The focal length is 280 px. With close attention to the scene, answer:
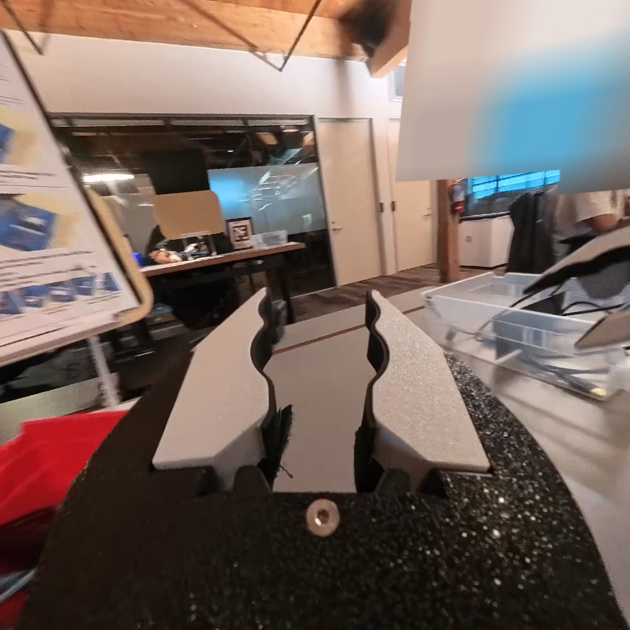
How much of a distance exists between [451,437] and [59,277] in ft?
1.702

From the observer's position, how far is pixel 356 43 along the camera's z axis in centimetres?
386.7

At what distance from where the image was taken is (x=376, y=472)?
0.286 meters

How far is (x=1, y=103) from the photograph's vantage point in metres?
0.401

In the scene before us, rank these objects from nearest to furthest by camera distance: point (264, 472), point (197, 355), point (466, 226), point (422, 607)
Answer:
point (422, 607), point (197, 355), point (264, 472), point (466, 226)

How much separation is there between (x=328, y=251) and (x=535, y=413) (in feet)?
14.134

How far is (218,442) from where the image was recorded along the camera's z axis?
0.065 metres

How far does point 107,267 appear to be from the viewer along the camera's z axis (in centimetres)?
45.3

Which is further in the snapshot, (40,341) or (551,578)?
(40,341)

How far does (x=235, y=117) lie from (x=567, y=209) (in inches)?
143.49

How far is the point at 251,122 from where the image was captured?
3705mm

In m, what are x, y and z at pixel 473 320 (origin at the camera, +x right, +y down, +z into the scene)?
(0.258, 0.010, 0.456)

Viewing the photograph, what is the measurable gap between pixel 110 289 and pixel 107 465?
0.475 m

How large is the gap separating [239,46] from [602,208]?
393.8 cm

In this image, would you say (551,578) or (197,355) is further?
(197,355)

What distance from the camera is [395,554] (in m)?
0.044

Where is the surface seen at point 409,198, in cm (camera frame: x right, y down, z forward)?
(163.2, -199.4, 488.3)

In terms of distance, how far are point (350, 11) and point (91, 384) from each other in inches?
196.94

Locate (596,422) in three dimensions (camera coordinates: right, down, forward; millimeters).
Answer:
(312, 120, 306)

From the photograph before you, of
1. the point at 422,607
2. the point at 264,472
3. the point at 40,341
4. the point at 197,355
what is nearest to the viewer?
the point at 422,607

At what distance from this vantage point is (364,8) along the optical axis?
3582mm

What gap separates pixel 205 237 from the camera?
5.621ft

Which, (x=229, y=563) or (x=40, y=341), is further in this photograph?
(x=40, y=341)
